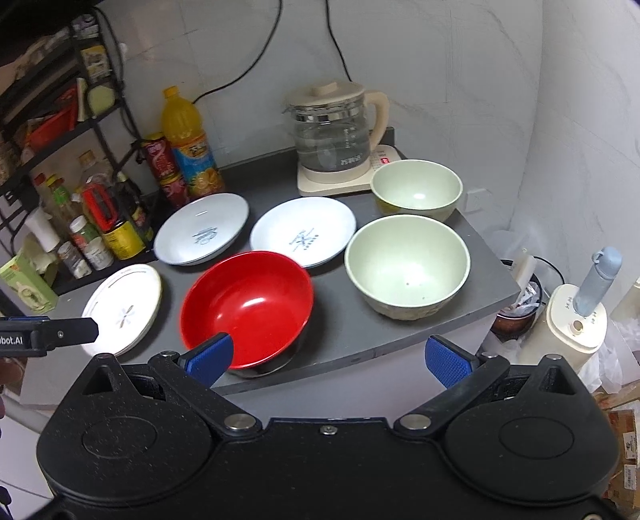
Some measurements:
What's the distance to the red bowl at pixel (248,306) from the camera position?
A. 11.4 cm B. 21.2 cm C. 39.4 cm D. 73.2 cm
C. 39.4 cm
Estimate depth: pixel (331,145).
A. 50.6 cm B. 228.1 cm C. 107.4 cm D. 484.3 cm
A. 50.6 cm
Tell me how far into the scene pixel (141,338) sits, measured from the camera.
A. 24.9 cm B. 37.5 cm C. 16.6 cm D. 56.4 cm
B. 37.5 cm
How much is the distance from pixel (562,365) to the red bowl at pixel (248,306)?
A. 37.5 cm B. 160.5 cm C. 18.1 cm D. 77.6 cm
A. 37.5 cm
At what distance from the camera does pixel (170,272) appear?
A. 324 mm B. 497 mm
B. 497 mm
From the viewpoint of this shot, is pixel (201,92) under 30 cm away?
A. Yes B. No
B. No
